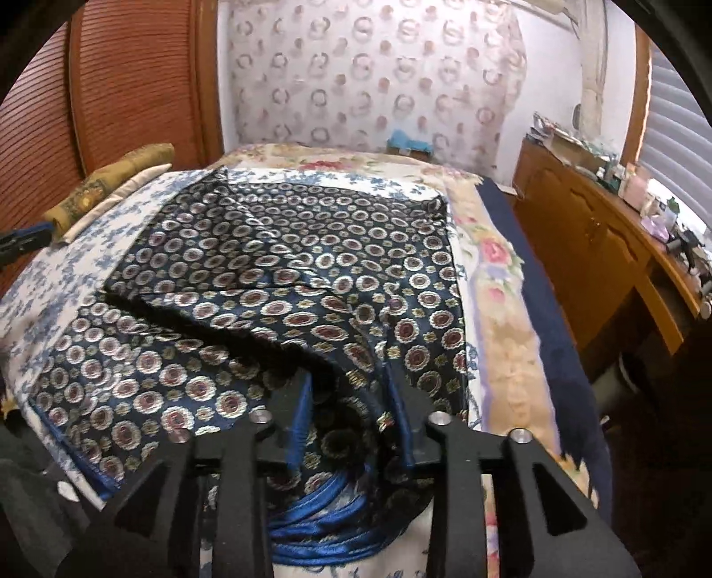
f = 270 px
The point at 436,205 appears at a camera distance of 0.27 m.
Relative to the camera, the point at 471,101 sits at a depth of 1.47 m.
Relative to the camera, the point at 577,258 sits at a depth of 1.00 m.
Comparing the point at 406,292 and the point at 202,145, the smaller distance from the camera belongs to the point at 406,292.
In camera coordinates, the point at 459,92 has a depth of 1.45 m.
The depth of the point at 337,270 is 0.21 m.
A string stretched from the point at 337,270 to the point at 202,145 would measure 1.48 m.
